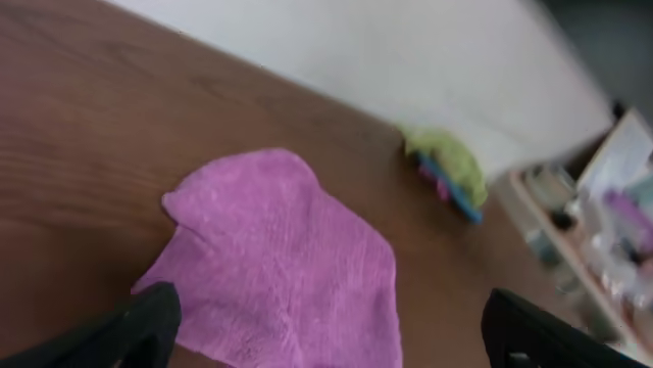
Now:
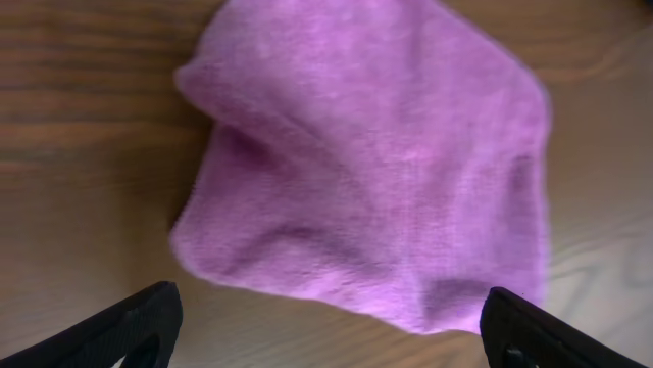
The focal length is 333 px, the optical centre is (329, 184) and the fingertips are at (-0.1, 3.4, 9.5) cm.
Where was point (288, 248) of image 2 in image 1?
[210, 312]
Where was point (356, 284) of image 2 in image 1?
[256, 343]
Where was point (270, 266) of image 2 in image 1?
[197, 323]
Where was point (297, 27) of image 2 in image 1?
[236, 188]
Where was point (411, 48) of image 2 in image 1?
[305, 212]
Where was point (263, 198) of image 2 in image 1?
[197, 280]
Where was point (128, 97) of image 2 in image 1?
[126, 207]
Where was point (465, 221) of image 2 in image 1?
[341, 326]
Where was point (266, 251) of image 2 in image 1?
[195, 313]
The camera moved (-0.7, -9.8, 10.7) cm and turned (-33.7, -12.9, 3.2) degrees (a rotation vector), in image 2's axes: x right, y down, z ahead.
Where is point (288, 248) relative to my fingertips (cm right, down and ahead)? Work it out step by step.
In image 1: (210, 312)
Lens distortion: small
Without the rotation = (210, 312) rotated by (33.7, 12.9, -3.2) degrees = (296, 111)
Disparity in y = 111 - 248 = -137 px
Pixels from centre = 111 - 184 = -73 px
Depth = (focal length * move down - pixels from centre * move ahead) / disparity = (333 * (-9.8) - (-73) * 10.7) / (-137) = (-3263.4 - (-781.1)) / (-137) = -2482.3 / (-137) = 18.1 cm
Right of the camera = (x - centre x) * depth / focal length = (288 - 329) * 18.1 / 333 = -2.2 cm
Down from the camera = (y - centre y) * depth / focal length = (248 - 184) * 18.1 / 333 = 3.5 cm
Offset = (right, down, depth) - fingertips = (-2.2, 3.5, 18.1) - (-0.1, 3.4, 9.5) = (-2.1, 0.1, 8.6) cm
Between the fingers? no
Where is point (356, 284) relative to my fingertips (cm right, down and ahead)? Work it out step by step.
In image 1: (256, 343)
Lens distortion: small
Without the rotation = (256, 343) rotated by (33.7, 12.9, -3.2) degrees = (340, 136)
Disparity in y = 136 - 284 = -148 px
Pixels from centre = 136 - 184 = -48 px
Depth = (focal length * move down - pixels from centre * move ahead) / disparity = (333 * (-9.8) - (-48) * 10.7) / (-148) = (-3263.4 - (-513.6)) / (-148) = -2749.8 / (-148) = 18.6 cm
Right of the camera = (x - centre x) * depth / focal length = (356 - 329) * 18.6 / 333 = 1.5 cm
Down from the camera = (y - centre y) * depth / focal length = (284 - 184) * 18.6 / 333 = 5.6 cm
Offset = (right, down, depth) - fingertips = (1.5, 5.6, 18.6) - (-0.1, 3.4, 9.5) = (1.6, 2.2, 9.1) cm
Between the fingers? no
